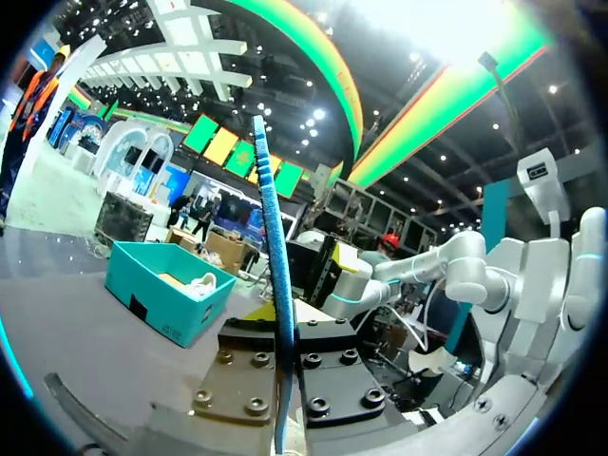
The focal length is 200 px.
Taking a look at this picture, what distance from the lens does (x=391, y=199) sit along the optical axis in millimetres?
6784

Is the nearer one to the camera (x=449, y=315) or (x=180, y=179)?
(x=449, y=315)

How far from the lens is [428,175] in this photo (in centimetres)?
505.7

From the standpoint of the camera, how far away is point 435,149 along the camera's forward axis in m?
4.071

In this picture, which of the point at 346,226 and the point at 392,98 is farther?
the point at 392,98

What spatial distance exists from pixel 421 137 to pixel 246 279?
4.803 metres

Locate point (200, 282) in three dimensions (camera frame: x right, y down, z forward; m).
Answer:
(-0.310, 0.177, 0.578)

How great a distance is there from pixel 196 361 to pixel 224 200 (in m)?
6.543

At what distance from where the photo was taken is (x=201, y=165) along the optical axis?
6419mm

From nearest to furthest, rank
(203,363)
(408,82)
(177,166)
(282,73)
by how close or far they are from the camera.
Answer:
(203,363)
(408,82)
(282,73)
(177,166)

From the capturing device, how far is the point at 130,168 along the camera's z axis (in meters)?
4.196

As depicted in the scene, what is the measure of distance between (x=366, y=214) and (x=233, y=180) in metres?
5.409

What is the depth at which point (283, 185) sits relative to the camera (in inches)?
275.74

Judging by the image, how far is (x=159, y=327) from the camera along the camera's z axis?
0.354 m

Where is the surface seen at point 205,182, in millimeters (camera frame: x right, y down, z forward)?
(-3166, -1539, 6325)

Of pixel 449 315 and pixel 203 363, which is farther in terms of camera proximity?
pixel 449 315

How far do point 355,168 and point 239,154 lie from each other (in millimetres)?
4122

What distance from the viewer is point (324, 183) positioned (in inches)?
274.59

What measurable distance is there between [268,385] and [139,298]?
0.499 meters

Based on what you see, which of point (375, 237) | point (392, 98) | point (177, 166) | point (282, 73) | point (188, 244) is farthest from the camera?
point (177, 166)

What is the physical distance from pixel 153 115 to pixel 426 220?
1178.0 cm

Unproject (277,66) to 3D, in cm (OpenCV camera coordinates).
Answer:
(-50.9, -421.0, 398.1)

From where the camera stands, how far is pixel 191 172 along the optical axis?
6.229 metres
